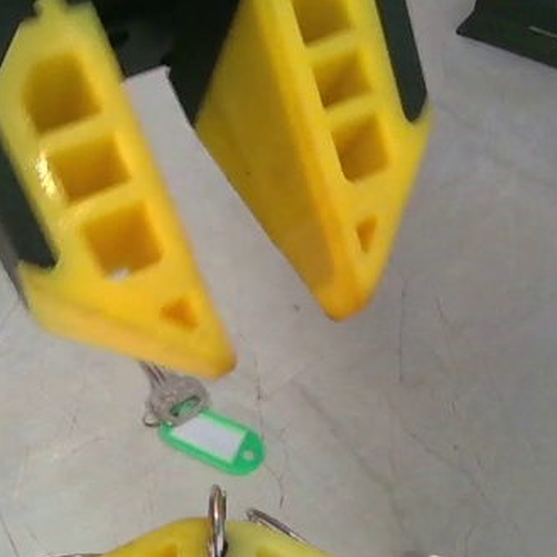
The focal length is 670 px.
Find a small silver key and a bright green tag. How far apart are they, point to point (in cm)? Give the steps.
Small silver key: at (176, 400), depth ~ 30.4 cm
Bright green tag: at (210, 438), depth ~ 29.4 cm
Offset across the image ~ 2.2 cm
Depth offset = 30.4 - 29.4 = 1.0 cm
Total distance = sqrt(offset across the image**2 + depth offset**2) = sqrt(2.2**2 + 1.0**2) = 2.4 cm
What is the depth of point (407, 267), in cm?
35.0
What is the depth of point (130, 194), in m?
0.100
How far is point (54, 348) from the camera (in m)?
0.325
